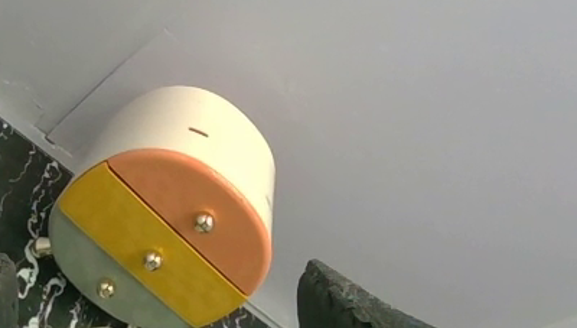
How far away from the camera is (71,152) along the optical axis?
0.84 metres

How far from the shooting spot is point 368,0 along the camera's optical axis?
0.75 m

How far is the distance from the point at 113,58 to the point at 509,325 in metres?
0.78

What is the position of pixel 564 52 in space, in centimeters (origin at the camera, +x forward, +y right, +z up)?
(79.5, 30.9, 12.6)

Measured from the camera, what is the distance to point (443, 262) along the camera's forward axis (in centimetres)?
100.4

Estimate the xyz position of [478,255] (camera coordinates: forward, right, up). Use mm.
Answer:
(996, 276, -137)

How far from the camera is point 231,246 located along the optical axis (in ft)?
2.13

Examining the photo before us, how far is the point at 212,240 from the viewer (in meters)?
0.65

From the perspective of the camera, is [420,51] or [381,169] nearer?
[420,51]

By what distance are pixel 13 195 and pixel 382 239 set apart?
1.775 feet

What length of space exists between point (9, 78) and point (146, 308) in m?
0.35

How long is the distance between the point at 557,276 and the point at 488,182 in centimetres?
22.7

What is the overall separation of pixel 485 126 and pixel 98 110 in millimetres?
499

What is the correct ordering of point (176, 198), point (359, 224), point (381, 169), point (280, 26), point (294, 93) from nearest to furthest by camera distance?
1. point (176, 198)
2. point (280, 26)
3. point (294, 93)
4. point (381, 169)
5. point (359, 224)

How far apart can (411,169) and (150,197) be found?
40.9cm

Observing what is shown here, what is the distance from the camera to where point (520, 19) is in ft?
2.53

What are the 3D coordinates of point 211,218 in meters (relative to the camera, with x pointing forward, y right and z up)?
(0.629, -0.079, -0.056)

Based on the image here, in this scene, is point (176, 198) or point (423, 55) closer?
point (176, 198)

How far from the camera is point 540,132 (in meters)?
0.86

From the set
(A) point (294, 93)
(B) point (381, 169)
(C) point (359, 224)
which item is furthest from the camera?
(C) point (359, 224)

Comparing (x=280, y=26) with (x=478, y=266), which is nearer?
(x=280, y=26)

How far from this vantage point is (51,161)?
2.645ft

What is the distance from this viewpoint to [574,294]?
1.05 m
